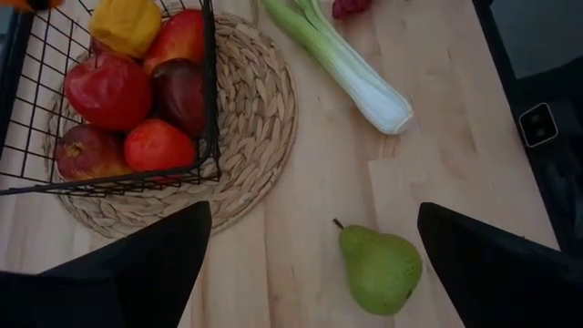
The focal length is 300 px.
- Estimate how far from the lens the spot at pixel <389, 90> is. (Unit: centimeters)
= 36.5
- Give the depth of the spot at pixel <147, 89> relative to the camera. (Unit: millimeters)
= 322
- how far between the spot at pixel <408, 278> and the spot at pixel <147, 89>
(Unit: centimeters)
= 33.2
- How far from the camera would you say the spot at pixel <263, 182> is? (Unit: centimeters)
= 37.2
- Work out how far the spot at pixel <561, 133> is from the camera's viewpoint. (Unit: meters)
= 0.319
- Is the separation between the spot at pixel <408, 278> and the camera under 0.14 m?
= No
